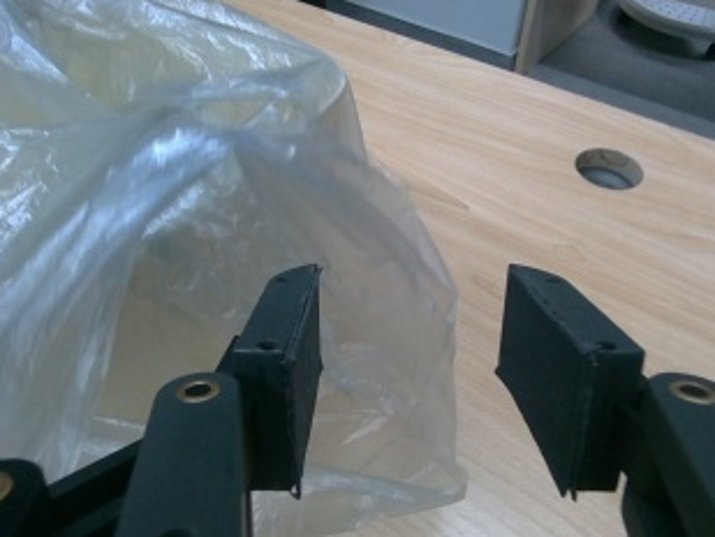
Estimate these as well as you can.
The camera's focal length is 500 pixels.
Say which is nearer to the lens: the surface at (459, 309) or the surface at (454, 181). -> surface at (459, 309)
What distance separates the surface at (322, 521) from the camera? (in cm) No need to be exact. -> 22
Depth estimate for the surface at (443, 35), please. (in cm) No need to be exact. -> 162
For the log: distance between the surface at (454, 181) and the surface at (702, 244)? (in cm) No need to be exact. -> 17
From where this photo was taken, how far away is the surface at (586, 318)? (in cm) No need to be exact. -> 8
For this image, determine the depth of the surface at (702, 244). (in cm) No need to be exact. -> 32
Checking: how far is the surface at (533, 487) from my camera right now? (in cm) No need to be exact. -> 23
